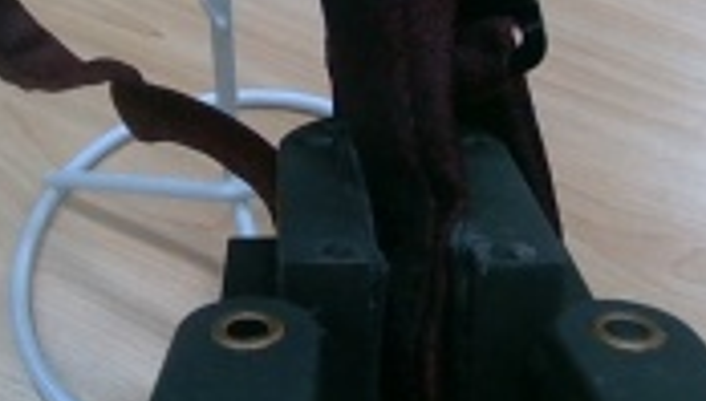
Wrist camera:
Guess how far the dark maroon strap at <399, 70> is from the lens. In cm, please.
about 8.5 centimetres
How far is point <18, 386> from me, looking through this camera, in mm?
about 237 millimetres
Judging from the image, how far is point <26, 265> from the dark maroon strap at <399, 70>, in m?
about 0.201 metres
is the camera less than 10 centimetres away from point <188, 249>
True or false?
false
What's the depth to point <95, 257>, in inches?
about 10.4 inches
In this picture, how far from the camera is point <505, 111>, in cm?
about 10.5 centimetres
